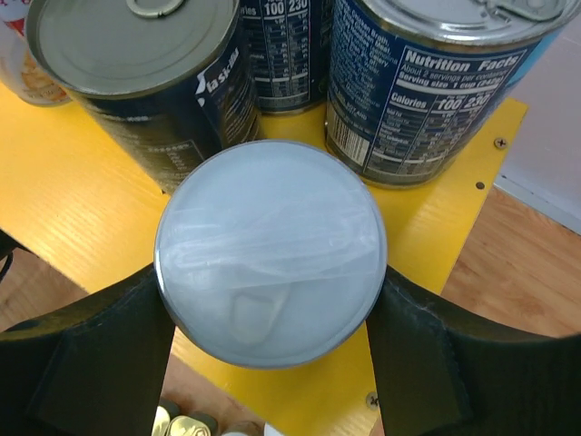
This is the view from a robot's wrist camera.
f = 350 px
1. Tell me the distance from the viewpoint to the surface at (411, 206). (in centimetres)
20
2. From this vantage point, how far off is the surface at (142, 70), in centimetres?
12
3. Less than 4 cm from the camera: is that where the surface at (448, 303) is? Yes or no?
no
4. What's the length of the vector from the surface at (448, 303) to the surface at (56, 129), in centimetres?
26
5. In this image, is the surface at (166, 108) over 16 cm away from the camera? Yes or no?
no
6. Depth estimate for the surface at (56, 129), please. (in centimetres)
24
